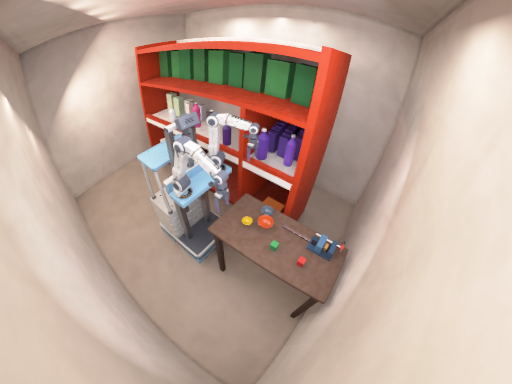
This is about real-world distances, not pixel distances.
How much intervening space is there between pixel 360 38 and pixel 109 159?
4196 mm

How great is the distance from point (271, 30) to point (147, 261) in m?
3.333

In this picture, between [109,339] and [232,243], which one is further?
[232,243]

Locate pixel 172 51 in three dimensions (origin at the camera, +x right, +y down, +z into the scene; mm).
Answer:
(-1074, -1807, 1924)

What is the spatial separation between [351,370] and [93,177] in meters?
3.993

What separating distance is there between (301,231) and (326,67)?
1168 mm

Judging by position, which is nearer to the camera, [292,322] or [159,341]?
[159,341]

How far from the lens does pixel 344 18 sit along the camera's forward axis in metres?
1.469

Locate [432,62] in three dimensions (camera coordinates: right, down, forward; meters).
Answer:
(1.243, -0.912, 0.762)

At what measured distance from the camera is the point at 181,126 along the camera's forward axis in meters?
1.131

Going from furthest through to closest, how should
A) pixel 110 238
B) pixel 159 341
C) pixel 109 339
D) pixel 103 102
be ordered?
pixel 103 102, pixel 110 238, pixel 159 341, pixel 109 339

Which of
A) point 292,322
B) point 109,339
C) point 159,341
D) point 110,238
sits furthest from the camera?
point 110,238

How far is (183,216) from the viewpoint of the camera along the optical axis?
1726 mm

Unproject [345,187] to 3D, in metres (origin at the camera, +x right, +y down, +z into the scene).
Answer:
(1.373, -0.069, 2.809)

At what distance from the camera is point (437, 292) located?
0.857 ft

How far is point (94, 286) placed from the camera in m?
0.843

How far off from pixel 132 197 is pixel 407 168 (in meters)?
3.269

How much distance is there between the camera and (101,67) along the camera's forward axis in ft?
6.232

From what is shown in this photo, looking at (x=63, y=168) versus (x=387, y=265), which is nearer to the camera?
(x=387, y=265)

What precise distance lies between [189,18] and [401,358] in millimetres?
4480

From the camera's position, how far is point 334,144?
8.358 ft

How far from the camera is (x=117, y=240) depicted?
2063 millimetres

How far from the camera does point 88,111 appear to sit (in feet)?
6.864
